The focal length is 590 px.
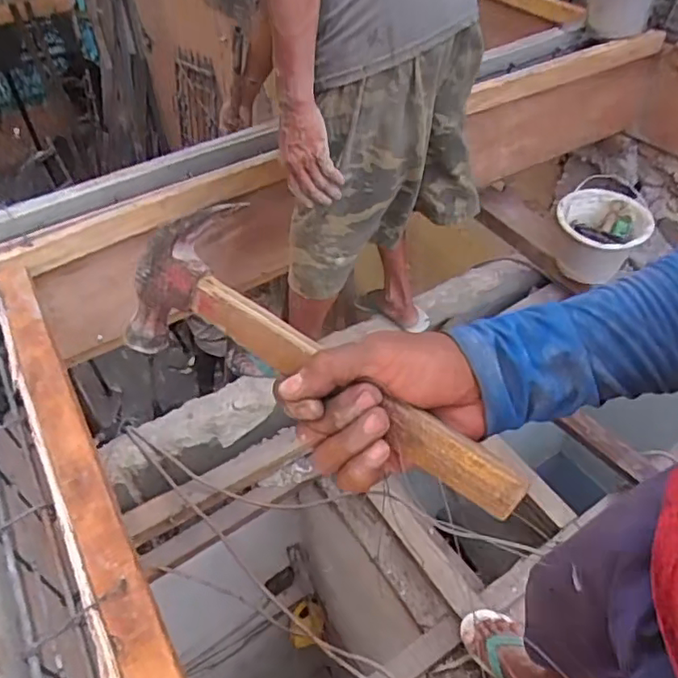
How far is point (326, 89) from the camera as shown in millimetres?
912

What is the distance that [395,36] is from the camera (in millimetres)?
852

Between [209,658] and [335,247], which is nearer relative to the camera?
[335,247]

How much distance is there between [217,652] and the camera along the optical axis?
7.233 feet

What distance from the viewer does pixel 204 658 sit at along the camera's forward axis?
2.157 m

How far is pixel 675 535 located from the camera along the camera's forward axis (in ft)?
1.682

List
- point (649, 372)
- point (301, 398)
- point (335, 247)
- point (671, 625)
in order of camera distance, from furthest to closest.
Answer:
point (335, 247), point (671, 625), point (649, 372), point (301, 398)

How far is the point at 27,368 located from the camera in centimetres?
95.5

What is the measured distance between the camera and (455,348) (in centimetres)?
33.8

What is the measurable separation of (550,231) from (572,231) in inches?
6.55

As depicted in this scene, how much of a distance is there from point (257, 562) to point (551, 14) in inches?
88.00

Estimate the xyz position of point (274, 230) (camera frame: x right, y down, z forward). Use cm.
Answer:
(-15.5, -25.9, 139.7)

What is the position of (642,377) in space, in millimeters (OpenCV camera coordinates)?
(191, 24, 367)

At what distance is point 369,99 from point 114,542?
2.372ft

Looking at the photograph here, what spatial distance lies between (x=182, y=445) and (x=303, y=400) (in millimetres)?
1130

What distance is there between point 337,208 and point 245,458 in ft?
2.254

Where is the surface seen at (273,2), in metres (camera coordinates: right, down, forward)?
(-0.088, -0.451, 0.786)

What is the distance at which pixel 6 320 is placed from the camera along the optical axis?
993 mm

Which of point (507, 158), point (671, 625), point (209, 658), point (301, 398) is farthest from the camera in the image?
point (209, 658)

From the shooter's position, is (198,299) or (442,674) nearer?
(198,299)

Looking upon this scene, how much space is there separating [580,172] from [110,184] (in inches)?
74.73

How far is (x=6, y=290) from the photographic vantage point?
1.058 meters

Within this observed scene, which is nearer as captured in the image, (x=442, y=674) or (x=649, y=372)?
(x=649, y=372)
